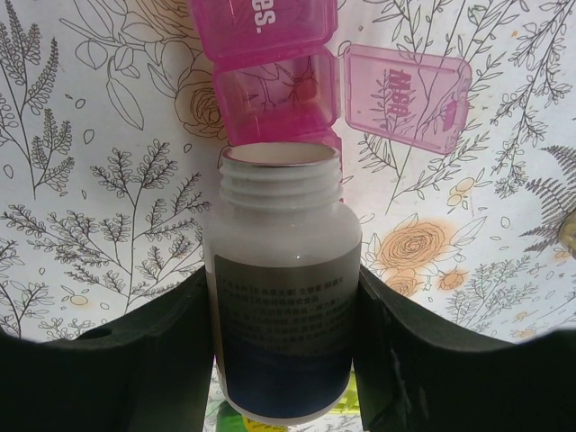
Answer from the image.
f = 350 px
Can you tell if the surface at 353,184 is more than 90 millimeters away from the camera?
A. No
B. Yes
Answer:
B.
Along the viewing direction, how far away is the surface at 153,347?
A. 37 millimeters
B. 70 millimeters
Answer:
B.
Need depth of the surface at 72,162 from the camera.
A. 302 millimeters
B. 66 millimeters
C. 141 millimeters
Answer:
C.
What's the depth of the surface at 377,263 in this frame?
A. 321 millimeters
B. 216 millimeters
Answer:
B.
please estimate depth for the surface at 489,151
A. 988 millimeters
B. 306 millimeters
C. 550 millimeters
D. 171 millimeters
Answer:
D.
